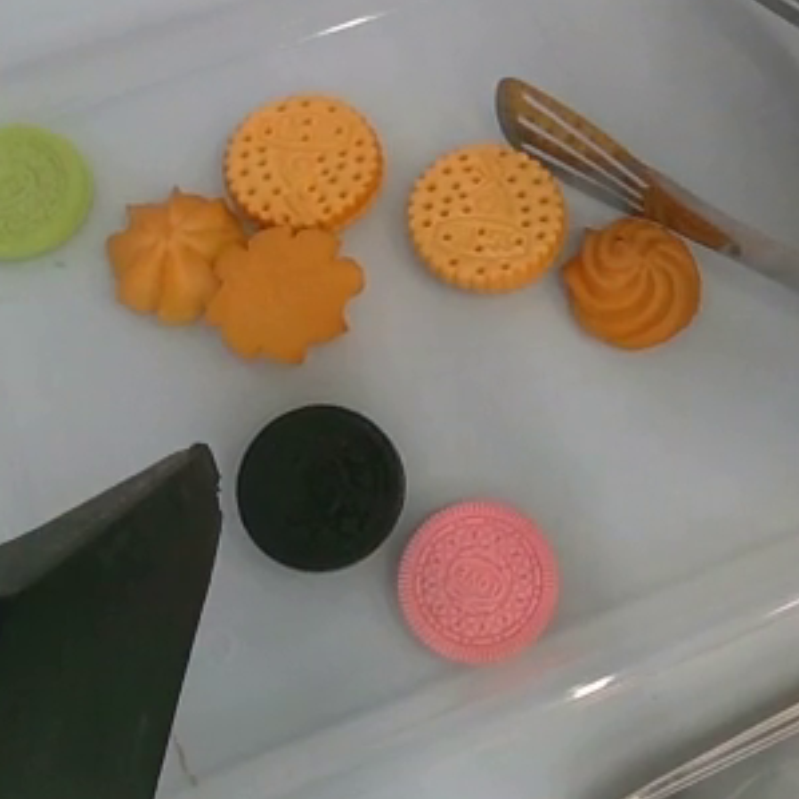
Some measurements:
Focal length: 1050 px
Suppose I rotate this shot 90° counterclockwise to make it portrait. Will the pink cookie at <476, 586> sit higher or lower in the frame than the ridged orange swirl? lower
In an upside-down mirrored copy of this picture, flipped only top to bottom, which half holds the ridged orange swirl: right or left? right
Suppose the pale orange biscuit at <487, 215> is pushed on its left side, camera view. Does it slide toward the black cookie at <322, 482>? no
To stop the pale orange biscuit from being pushed sideways into the black cookie at <322, 482>, which side of the pale orange biscuit should a stopper go on, right or left, as the camera sees it? left
